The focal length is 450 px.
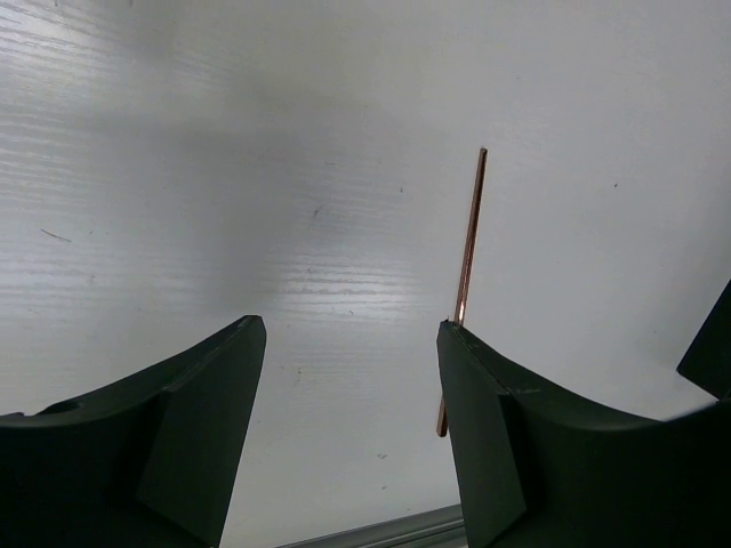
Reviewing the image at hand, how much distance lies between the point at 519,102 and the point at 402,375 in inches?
7.50

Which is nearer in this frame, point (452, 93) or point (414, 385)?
point (452, 93)

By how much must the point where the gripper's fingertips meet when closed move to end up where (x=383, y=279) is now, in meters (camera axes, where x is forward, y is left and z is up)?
(0.122, -0.017, 0.016)

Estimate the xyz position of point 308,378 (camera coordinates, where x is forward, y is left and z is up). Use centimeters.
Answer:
(28.2, 3.6, -6.3)

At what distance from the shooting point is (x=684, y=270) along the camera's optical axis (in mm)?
416

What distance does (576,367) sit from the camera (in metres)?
0.410

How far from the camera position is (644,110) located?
30.1cm

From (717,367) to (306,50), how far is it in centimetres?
52.2

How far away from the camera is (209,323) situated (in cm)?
23.6

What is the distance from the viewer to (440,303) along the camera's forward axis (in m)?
0.301

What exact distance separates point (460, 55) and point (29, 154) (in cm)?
19.9

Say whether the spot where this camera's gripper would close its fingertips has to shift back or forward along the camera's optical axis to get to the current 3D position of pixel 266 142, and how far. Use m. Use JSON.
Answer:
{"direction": "forward", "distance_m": 0.058}

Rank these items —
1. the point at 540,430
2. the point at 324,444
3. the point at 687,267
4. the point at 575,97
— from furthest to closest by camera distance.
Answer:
1. the point at 687,267
2. the point at 324,444
3. the point at 575,97
4. the point at 540,430

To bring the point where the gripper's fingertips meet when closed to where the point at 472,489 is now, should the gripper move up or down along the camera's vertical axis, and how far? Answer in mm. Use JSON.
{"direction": "down", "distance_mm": 31}

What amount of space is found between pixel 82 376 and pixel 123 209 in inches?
3.52

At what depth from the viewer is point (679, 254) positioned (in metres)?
0.400

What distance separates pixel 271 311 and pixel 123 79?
0.423 ft

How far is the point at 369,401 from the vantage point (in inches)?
12.39

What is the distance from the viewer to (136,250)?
20.5 cm

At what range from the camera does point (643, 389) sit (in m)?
0.495

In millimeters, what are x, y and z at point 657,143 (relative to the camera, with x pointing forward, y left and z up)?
(321, -211, 98)

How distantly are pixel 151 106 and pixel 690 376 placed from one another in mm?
575

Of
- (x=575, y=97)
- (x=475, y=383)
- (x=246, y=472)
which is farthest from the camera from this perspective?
(x=246, y=472)

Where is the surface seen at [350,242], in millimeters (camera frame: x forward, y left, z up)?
(251, 9, 20)

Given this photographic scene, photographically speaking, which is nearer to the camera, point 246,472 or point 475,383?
point 475,383

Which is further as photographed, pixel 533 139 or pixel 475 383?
pixel 533 139

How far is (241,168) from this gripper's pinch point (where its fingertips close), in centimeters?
10.3
